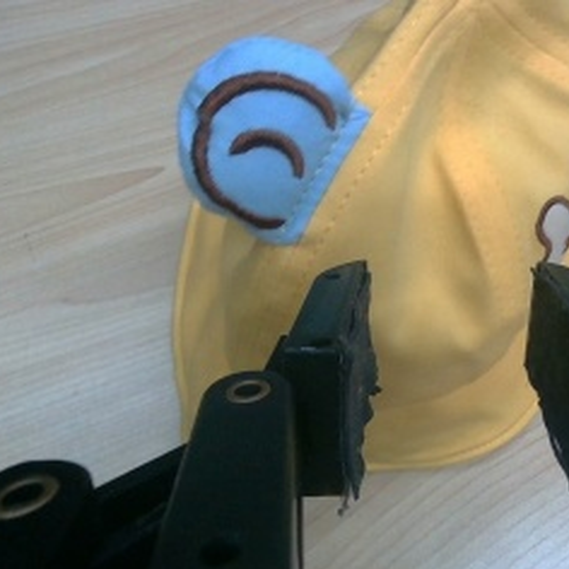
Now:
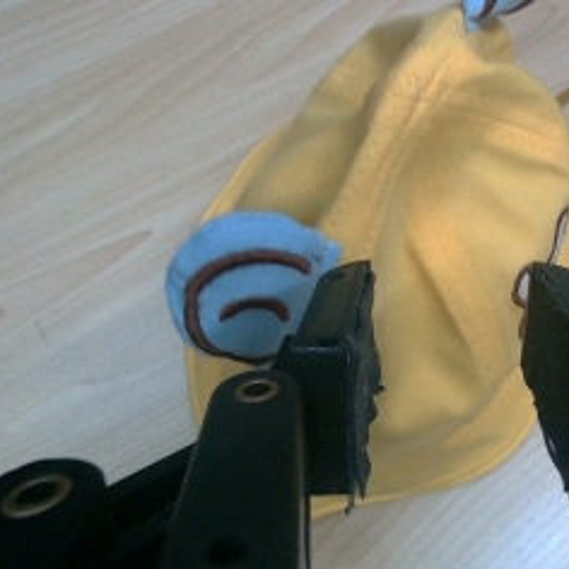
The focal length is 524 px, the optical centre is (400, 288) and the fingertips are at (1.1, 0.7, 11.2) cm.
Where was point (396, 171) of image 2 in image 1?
[435, 55]
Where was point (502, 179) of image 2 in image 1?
[537, 110]
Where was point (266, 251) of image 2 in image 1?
[293, 79]
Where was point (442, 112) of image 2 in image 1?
[488, 11]
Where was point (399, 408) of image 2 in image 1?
[399, 329]
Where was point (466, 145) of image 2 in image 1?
[505, 67]
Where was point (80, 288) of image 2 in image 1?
[80, 210]
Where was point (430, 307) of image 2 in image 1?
[449, 222]
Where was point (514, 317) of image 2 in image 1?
[535, 252]
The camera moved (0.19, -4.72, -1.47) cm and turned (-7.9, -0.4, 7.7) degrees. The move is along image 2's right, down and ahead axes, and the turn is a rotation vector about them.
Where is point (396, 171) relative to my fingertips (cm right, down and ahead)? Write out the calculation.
Same point in image 1: (435, 55)
Lens distortion: small
Corrected for the turn = (435, 55) rotated by (7.9, 0.4, -7.7) degrees = (402, -41)
Shift in y = -41 - 171 = -212 px
Pixels from centre = -41 - 288 = -329 px
Depth = (focal length × move down - pixels from centre × move ahead) / shift = (524 × (-4.72) - (-329) × (-1.47)) / (-212) = (-2473.28 - 483.63) / (-212) = -2956.91 / (-212) = 13.9 cm
Right of the camera = (x - centre x) × depth / focal length = (396 - 400) × 13.9 / 524 = -0.1 cm
Down from the camera = (y - centre y) × depth / focal length = (171 - 288) × 13.9 / 524 = -3.1 cm
Offset = (right, down, depth) - fingertips = (-0.1, -3.1, 13.9) - (1.1, 0.7, 11.2) = (-1.2, -3.8, 2.7) cm
Between the fingers? no
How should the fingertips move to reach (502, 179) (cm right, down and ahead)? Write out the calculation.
Same point in image 1: (537, 110)
Lens distortion: small
Corrected for the turn = (537, 110) rotated by (7.9, 0.4, -7.7) degrees = (518, 6)
Shift in y = 6 - 179 = -173 px
Pixels from centre = 6 - 288 = -282 px
Depth = (focal length × move down - pixels from centre × move ahead) / shift = (524 × (-4.72) - (-282) × (-1.47)) / (-173) = (-2473.28 - 414.54) / (-173) = -2887.82 / (-173) = 16.7 cm
Right of the camera = (x - centre x) × depth / focal length = (502 - 400) × 16.7 / 524 = 3.3 cm
Down from the camera = (y - centre y) × depth / focal length = (179 - 288) × 16.7 / 524 = -3.5 cm
Offset = (right, down, depth) - fingertips = (3.3, -3.5, 16.7) - (1.1, 0.7, 11.2) = (2.2, -4.2, 5.5) cm
Between the fingers? no
